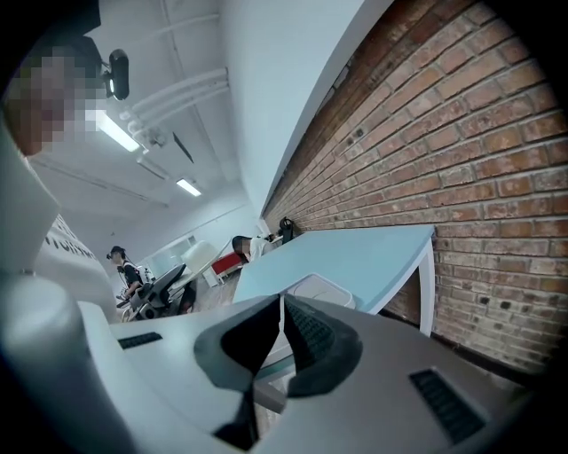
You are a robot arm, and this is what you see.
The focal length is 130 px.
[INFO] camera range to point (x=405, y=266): 288 millimeters
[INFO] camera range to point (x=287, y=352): 213 millimeters
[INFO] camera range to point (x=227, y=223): 4615 millimeters
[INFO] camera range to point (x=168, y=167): 1918 millimeters
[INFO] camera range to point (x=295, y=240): 1357 millimeters
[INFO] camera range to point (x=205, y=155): 2721 millimeters
